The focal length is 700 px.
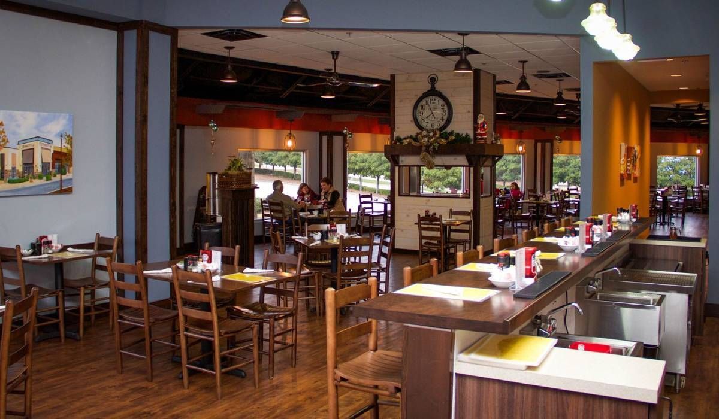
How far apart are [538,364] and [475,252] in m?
1.96

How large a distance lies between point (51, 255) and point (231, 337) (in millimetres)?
2137

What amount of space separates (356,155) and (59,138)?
36.4ft

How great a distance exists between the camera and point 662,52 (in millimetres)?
7402

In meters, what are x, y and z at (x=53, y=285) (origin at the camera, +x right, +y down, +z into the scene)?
(-3.02, 0.75, 6.88)

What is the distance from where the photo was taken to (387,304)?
9.91 feet

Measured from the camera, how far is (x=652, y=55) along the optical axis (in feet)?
24.4

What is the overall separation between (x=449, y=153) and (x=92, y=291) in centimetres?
629

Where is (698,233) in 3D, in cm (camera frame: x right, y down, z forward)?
(781, 56, 1608)

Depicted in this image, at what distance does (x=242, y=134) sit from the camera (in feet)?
45.6

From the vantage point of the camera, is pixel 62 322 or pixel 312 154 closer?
pixel 62 322

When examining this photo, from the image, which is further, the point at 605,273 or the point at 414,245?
the point at 414,245

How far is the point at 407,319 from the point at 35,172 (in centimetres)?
503

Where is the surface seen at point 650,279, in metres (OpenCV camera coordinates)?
(2.30, 0.55, 5.51)

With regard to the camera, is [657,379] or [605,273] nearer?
[657,379]

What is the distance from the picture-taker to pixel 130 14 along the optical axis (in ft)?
23.0

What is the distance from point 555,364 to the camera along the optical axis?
9.37 ft

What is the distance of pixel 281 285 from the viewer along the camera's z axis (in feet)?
30.7

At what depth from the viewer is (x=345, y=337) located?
3580 mm

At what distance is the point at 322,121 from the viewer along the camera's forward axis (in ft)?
51.6

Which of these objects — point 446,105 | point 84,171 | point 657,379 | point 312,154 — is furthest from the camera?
point 312,154

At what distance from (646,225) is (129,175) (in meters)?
5.36

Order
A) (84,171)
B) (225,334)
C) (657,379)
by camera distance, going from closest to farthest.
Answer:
(657,379), (225,334), (84,171)
